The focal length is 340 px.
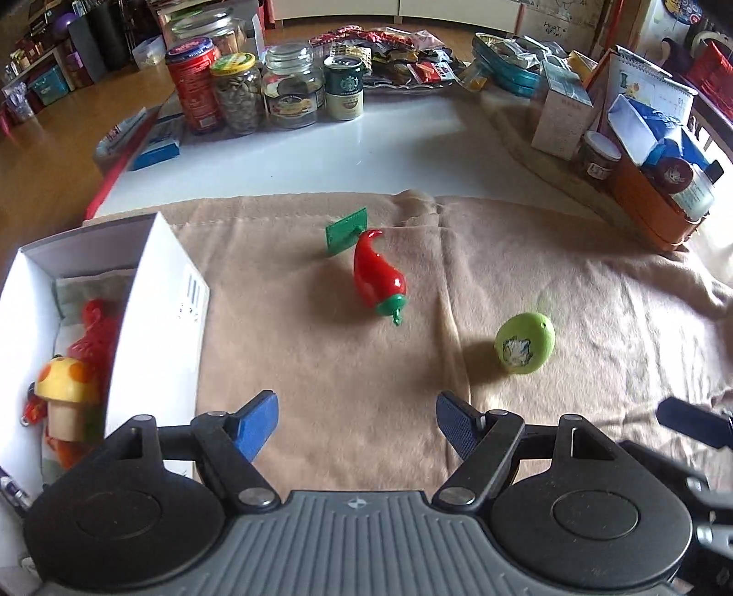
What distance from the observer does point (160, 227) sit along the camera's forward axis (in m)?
0.212

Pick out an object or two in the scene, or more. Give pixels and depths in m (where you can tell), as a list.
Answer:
- green card (345, 229): 0.305 m
- white box (156, 293): 0.209 m
- red chili toy (378, 279): 0.280 m
- green egg (524, 341): 0.233 m
- mushroom toy (66, 389)

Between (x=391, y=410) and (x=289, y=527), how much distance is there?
0.220 m

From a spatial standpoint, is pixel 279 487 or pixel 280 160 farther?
pixel 280 160

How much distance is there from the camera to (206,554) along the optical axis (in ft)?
0.137

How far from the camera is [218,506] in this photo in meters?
0.054

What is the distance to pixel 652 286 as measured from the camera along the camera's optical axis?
314mm

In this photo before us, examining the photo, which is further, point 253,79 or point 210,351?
point 253,79

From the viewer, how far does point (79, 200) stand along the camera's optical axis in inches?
34.00

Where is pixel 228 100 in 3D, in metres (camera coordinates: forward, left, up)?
(0.374, 0.178, 0.298)

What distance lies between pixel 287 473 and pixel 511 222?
34.5 centimetres

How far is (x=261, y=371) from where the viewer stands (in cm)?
27.9

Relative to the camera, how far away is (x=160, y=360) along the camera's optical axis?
0.210 meters

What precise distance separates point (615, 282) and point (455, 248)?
0.209 meters

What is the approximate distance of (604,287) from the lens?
0.315 m

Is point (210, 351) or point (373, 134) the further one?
point (373, 134)

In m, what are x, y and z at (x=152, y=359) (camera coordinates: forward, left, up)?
(0.198, 0.139, -0.028)

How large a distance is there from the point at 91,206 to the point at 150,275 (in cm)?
35.1
